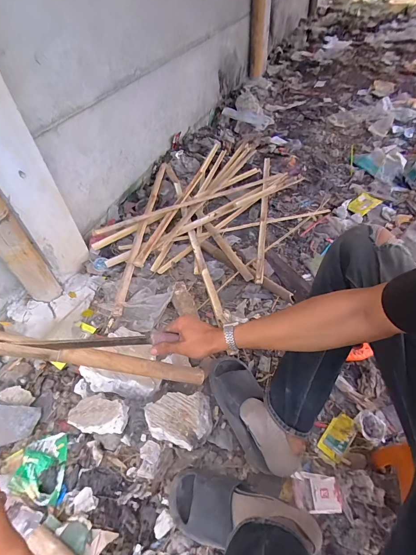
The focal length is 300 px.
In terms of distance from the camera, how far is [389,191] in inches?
52.85

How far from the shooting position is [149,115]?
1.372 m

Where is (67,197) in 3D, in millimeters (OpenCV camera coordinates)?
(-508, -291, 1088)

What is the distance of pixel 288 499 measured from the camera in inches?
25.53

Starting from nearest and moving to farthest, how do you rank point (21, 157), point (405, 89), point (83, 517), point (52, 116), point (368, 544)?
1. point (368, 544)
2. point (83, 517)
3. point (21, 157)
4. point (52, 116)
5. point (405, 89)

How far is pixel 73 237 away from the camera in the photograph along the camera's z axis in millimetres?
1055

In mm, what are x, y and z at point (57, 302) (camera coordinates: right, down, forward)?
(-501, 84, 997)

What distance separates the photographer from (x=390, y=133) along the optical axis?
5.670 ft

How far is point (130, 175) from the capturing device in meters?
1.396

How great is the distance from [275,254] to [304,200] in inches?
16.00

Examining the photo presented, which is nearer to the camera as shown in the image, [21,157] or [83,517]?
[83,517]

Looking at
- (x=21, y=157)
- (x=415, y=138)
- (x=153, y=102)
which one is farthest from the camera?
(x=415, y=138)

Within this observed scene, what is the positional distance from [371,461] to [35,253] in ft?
3.451

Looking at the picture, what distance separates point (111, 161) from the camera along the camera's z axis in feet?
4.206

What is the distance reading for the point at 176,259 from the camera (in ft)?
3.751

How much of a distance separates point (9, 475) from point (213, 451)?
50.2 cm

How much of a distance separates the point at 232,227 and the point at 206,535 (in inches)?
38.11

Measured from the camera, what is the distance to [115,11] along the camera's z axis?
3.455 feet

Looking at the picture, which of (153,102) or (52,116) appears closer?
(52,116)

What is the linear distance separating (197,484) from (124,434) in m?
0.229

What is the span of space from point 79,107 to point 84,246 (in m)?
0.478

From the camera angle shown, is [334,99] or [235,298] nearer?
[235,298]

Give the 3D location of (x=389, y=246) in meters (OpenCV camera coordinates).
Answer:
(0.336, -0.057, 0.558)
